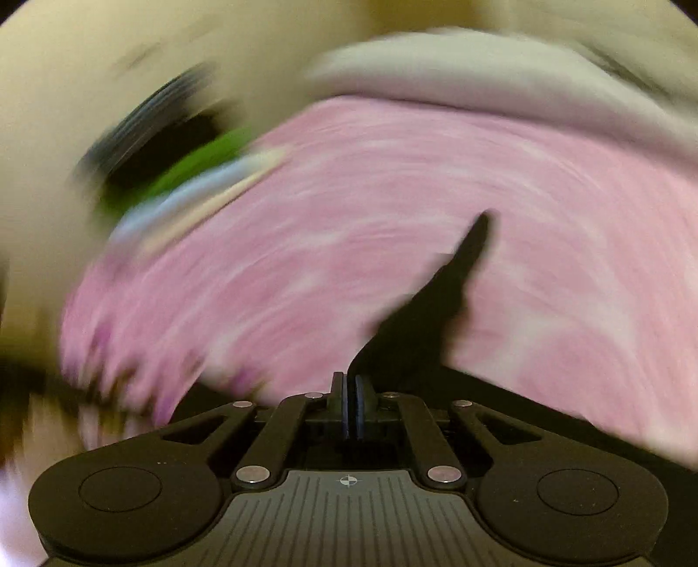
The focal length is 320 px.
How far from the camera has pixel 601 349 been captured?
0.192 m

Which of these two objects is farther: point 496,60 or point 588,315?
point 496,60

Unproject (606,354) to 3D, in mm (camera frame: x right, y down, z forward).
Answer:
(193, 40, 188)

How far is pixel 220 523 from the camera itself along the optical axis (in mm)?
41

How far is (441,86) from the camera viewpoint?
0.543m

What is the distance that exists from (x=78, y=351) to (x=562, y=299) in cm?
56.6

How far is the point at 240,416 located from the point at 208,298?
276 millimetres

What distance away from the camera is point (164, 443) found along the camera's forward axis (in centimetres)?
6.2

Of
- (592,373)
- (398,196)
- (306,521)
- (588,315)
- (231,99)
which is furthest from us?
(231,99)

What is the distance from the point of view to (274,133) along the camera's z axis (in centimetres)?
66.3

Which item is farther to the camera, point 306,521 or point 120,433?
point 120,433

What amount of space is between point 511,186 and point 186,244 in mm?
442

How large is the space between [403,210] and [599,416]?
0.285m

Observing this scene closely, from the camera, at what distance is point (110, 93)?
35.08 inches

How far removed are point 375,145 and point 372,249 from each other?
26.8 cm

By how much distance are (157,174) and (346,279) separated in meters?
0.419

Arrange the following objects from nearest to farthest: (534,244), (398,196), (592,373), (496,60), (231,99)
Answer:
(592,373)
(534,244)
(398,196)
(496,60)
(231,99)

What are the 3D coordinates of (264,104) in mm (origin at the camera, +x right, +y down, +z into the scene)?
(-496, -1110, 1540)

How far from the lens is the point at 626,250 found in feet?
0.780

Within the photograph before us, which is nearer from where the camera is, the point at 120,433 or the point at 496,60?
the point at 120,433

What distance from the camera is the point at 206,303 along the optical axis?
321mm

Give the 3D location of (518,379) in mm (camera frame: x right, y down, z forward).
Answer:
(116, 55, 200)

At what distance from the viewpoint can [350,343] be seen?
0.251 metres
